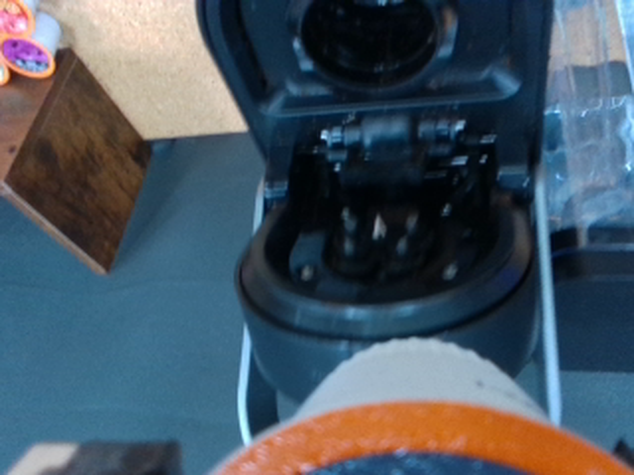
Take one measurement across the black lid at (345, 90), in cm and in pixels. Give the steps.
True size: about 11.6 cm
Endpoints: (232, 90), (543, 90)
Apparent size = 543 - 232 = 311 px
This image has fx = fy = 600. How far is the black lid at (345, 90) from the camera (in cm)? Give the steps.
Distance from the camera = focal length * true size / apparent size = 600 * 11.6 / 311 = 22.4 cm
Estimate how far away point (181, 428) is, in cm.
49.2
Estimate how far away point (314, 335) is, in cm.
18.2
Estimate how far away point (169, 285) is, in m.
0.583
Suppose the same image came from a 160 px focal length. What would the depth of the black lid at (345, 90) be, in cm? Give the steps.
Distance from the camera = focal length * true size / apparent size = 160 * 11.6 / 311 = 6.0 cm
